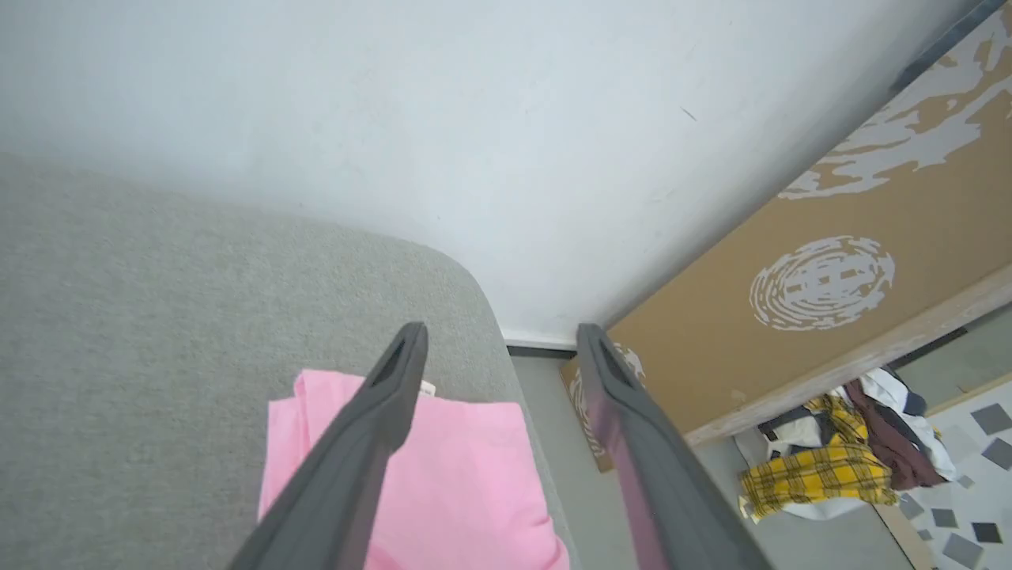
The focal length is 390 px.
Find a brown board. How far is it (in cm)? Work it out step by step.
Position in the image: (870, 229)
Edge pixels: (808, 169), (924, 311)
Size in the image = sqrt((924 - 808)^2 + (311 - 169)^2) = 183 px
True size: about 21.9 cm
Depth = focal length * true size / size in the image = 390 * 21.9 / 183 = 46.7 cm
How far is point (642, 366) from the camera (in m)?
0.732
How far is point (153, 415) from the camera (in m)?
0.199
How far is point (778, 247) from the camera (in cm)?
55.1
